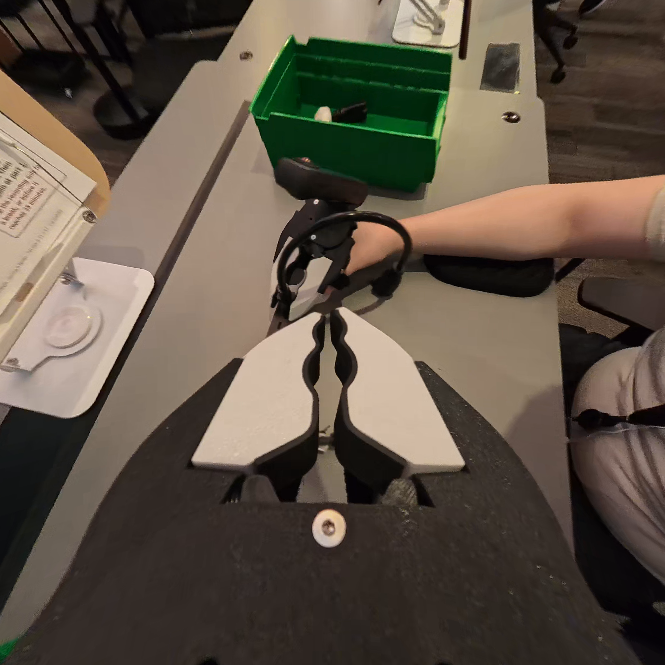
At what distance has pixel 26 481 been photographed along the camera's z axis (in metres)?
0.33

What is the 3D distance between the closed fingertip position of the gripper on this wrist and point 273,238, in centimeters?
35.8

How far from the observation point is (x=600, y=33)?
1.84 meters

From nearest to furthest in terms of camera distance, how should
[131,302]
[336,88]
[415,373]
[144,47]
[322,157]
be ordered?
[415,373], [131,302], [322,157], [336,88], [144,47]

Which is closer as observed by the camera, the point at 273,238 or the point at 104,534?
the point at 104,534

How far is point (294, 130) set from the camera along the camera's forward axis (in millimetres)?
425

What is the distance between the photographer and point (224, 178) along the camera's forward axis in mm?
505

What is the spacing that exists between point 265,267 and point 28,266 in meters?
0.25

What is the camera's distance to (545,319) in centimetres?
39.6

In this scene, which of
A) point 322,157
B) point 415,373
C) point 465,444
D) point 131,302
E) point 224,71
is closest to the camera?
point 465,444

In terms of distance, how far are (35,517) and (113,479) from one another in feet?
0.29

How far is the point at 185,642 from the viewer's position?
0.04 meters

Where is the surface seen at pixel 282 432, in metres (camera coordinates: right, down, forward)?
(-0.013, 0.025, 0.070)

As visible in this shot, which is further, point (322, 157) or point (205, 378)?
point (322, 157)

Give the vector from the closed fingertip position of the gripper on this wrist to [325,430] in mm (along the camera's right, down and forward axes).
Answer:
(-8, 131, 205)

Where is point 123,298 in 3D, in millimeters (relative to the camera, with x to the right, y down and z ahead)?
(-312, -51, 416)

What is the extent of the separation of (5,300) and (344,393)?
34.8 cm

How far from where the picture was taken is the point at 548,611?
0.134 feet

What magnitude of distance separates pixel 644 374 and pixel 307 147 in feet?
1.92

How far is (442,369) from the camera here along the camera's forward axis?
0.37 meters

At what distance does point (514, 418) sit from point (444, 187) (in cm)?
39.0

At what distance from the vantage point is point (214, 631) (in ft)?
0.13

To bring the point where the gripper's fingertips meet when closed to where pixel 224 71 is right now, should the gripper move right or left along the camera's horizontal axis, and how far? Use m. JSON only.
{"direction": "left", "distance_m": 0.240}

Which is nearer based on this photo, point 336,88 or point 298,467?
point 298,467

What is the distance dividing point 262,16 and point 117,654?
45.55 inches

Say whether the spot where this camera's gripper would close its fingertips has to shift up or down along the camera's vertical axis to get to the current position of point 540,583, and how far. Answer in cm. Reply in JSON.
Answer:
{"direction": "down", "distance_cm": 4.8}

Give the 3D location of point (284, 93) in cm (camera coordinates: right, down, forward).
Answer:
(-8.5, -42.8, 50.0)
